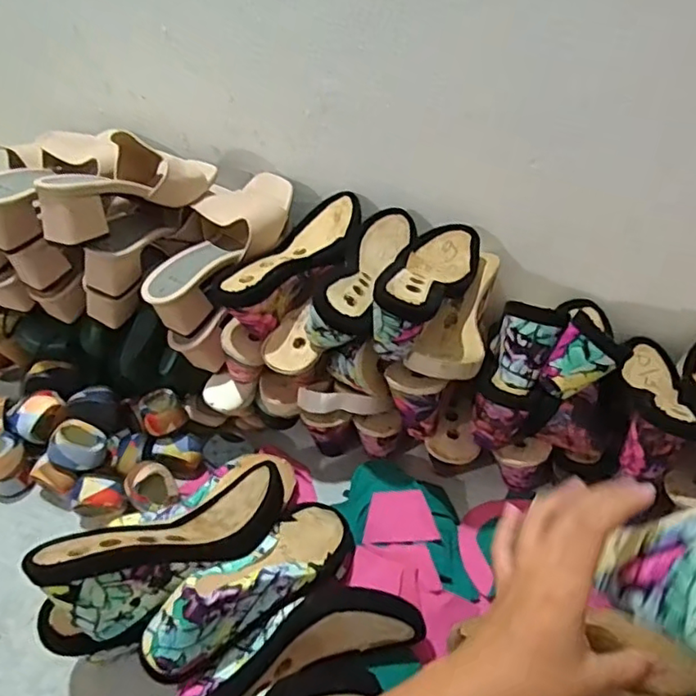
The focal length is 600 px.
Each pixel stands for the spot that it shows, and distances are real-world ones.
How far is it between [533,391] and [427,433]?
0.388ft

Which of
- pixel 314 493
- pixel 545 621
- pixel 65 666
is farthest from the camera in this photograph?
pixel 314 493

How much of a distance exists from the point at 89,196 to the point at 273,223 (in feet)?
0.664

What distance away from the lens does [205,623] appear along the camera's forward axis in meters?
0.496

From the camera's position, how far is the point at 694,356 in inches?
27.20

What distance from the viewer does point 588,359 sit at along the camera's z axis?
1.774 ft

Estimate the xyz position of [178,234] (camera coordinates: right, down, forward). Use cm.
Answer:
(-19.8, -13.3, 69.7)

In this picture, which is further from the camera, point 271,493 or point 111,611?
point 271,493

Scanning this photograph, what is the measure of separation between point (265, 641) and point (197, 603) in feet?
0.272

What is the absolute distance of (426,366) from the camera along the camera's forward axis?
22.57 inches

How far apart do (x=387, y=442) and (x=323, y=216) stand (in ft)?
0.941

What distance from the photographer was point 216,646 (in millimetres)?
520

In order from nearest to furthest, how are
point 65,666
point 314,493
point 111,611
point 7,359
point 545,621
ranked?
1. point 545,621
2. point 111,611
3. point 65,666
4. point 314,493
5. point 7,359

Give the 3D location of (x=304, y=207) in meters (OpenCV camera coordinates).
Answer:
(-0.056, -0.180, 0.764)

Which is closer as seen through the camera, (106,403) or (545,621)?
(545,621)

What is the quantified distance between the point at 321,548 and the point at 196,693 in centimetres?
16.3

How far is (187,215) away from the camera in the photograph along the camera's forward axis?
2.296 ft

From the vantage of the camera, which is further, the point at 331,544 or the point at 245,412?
the point at 245,412

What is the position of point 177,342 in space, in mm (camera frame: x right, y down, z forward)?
(-198, -6, 689)

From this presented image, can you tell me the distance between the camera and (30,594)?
2.162 ft

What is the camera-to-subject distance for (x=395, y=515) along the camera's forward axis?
0.645 m

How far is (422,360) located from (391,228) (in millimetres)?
203

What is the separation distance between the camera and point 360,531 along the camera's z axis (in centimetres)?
65.0
